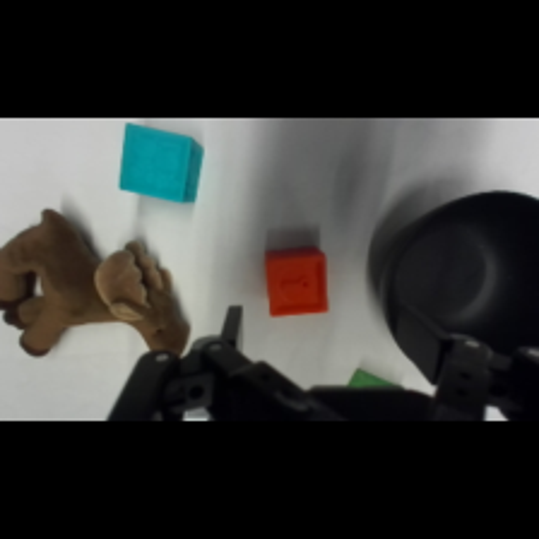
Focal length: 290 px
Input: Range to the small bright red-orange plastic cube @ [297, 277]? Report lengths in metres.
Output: 0.273
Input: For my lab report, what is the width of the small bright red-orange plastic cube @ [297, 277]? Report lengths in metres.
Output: 0.054
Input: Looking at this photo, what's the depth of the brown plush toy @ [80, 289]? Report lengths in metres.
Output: 0.288
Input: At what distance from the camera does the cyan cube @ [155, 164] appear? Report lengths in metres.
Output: 0.258
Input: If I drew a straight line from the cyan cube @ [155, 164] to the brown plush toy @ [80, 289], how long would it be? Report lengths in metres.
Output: 0.145
